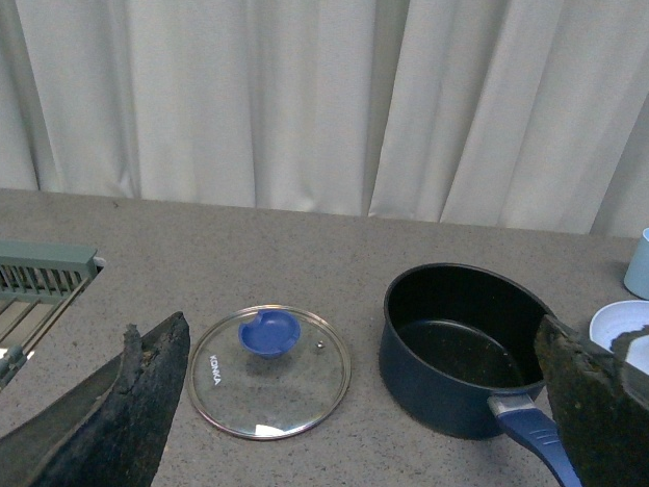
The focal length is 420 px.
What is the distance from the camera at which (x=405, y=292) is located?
460mm

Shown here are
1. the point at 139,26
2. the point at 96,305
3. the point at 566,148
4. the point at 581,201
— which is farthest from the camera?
the point at 581,201

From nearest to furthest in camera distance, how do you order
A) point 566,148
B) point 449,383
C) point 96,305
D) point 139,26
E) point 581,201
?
point 449,383 → point 96,305 → point 139,26 → point 566,148 → point 581,201

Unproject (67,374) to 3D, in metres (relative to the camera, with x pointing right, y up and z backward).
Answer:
(-0.264, -0.134, -0.416)

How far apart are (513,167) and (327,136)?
299 millimetres

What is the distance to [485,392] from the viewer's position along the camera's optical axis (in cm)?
33.1

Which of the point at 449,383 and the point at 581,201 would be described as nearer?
the point at 449,383

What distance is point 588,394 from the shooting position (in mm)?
80

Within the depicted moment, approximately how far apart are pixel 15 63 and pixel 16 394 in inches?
20.45

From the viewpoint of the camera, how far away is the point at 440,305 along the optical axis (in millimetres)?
492

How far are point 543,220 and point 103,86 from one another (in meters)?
0.748

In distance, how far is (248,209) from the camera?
0.725 metres

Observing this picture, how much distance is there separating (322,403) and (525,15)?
54.0cm

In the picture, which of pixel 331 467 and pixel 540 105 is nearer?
pixel 331 467

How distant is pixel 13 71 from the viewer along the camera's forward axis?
64.3cm

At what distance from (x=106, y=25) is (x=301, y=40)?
285 mm

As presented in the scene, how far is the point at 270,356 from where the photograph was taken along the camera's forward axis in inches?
15.27

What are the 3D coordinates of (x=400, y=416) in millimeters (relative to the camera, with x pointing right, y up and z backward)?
(74, -168, -398)

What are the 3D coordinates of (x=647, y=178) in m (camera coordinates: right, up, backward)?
(0.529, 0.106, -0.681)

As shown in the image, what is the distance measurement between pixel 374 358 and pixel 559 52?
493 mm

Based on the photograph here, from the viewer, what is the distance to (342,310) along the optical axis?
0.522 meters

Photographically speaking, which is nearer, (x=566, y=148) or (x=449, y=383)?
(x=449, y=383)

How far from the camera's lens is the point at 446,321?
1.642ft
